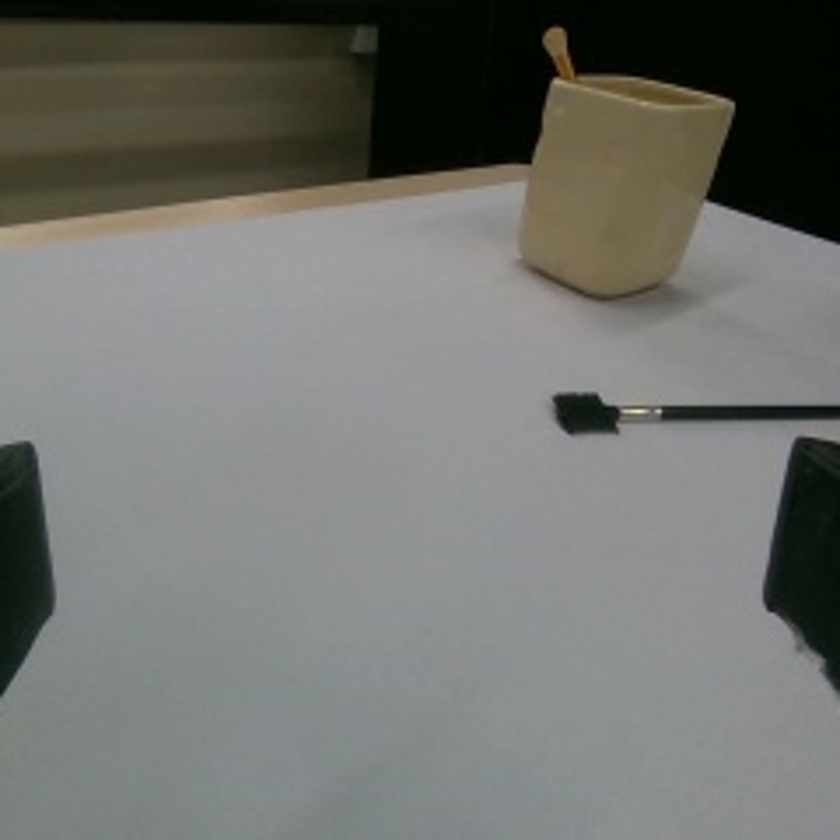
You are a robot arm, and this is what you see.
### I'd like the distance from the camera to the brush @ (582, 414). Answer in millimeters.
330

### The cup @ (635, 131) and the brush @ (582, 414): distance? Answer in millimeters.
169

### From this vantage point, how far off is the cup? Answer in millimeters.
394

